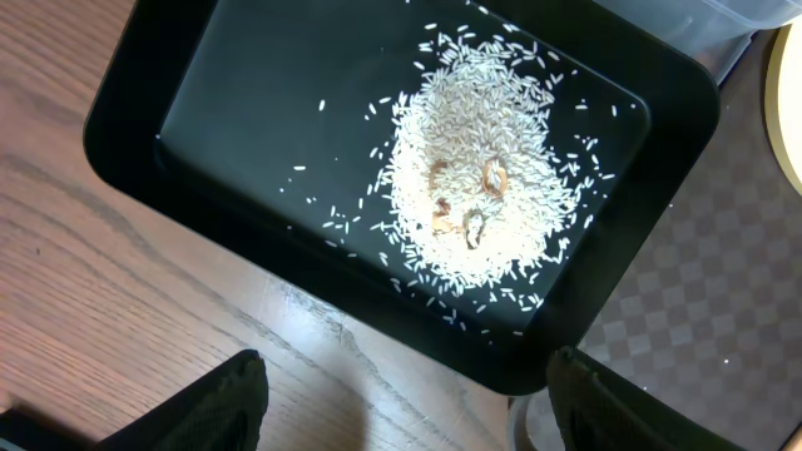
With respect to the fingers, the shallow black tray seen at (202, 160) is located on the left.
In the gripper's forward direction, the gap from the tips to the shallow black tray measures 16.3 cm.
